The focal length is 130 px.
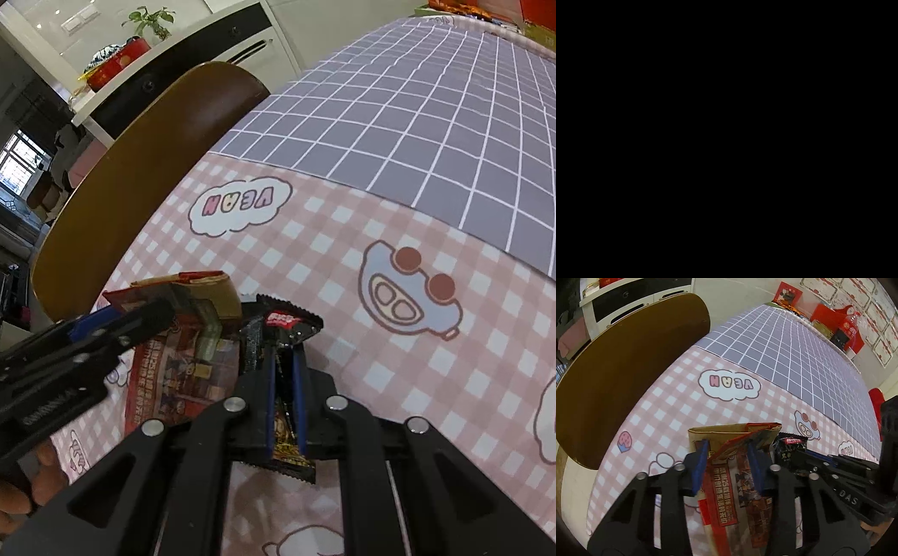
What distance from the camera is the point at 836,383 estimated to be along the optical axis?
1.031 ft

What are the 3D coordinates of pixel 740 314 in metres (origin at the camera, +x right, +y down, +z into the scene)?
(0.042, -0.324, 0.360)

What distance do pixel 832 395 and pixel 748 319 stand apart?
1.107 feet

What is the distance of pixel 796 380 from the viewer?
25.0 centimetres

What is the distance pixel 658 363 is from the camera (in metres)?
0.229

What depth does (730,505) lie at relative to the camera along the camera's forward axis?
0.112m

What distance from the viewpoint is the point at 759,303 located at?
77.2 centimetres

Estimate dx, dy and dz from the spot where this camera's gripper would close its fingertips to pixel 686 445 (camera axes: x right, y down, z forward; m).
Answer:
(-0.047, 0.006, 0.013)

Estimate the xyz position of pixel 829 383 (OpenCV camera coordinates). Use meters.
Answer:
(0.299, -0.080, 0.298)

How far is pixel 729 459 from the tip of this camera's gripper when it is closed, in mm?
19

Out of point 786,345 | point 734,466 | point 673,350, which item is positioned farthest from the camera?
point 786,345

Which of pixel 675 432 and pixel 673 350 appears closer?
pixel 675 432

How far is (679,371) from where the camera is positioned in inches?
7.48

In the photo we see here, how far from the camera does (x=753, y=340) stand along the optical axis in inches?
11.16

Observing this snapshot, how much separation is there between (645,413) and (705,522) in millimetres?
147

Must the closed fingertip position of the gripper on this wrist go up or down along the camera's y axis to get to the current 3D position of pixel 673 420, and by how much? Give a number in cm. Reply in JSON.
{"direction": "up", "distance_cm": 2.2}

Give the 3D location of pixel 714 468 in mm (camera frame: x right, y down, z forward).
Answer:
(-13, 61, 128)

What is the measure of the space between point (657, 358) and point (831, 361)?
610 millimetres

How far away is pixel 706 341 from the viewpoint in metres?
0.240

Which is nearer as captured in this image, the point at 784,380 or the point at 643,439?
the point at 643,439

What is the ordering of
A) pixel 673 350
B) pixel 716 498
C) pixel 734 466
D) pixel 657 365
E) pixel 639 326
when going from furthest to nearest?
pixel 673 350 > pixel 657 365 > pixel 639 326 > pixel 734 466 > pixel 716 498

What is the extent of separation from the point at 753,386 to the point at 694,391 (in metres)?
0.095

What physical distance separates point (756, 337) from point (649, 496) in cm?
36.3

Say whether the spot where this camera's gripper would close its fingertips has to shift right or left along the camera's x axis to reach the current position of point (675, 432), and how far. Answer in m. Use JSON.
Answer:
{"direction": "left", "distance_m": 0.061}

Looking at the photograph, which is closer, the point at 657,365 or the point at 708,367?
the point at 708,367

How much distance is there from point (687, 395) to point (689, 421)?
0.038 meters

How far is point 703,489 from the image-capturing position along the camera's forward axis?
0.114 metres
